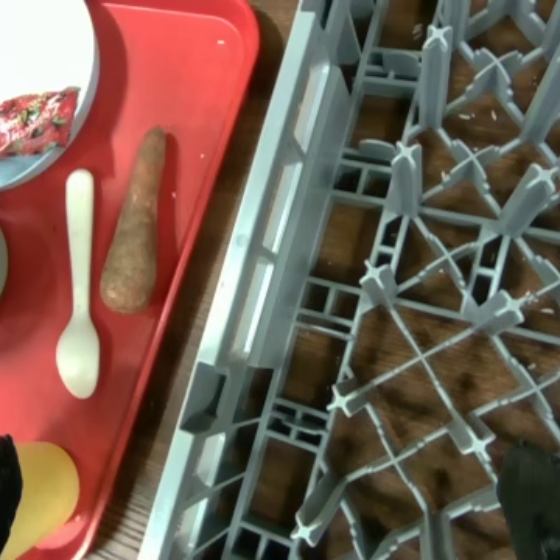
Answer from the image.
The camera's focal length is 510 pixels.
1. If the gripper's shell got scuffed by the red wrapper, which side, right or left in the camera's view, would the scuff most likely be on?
left
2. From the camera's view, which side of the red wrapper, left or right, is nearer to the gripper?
right
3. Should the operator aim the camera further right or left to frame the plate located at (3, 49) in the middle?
left
